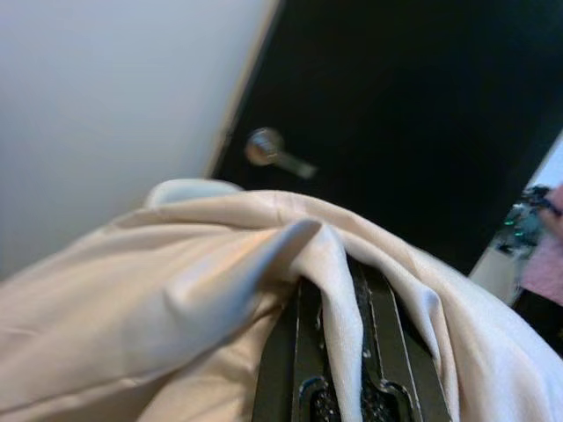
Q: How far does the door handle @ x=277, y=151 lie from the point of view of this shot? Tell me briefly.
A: Looking through the camera, the door handle @ x=277, y=151 is about 715 mm away.
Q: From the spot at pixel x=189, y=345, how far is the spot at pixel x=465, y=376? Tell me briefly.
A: Straight-line distance, the spot at pixel x=189, y=345 to the spot at pixel x=465, y=376: 60 mm.
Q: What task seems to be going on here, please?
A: The gripper seems to be handling a piece of light-coloured cloth, though the exact goal isn't clear.
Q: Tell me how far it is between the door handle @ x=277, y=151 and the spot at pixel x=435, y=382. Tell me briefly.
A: distance from the door handle @ x=277, y=151 to the spot at pixel x=435, y=382 is roughly 669 mm
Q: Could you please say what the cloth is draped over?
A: The cloth is draped over the gripper at the bottom of the view.
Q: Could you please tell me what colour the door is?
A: The door is black.
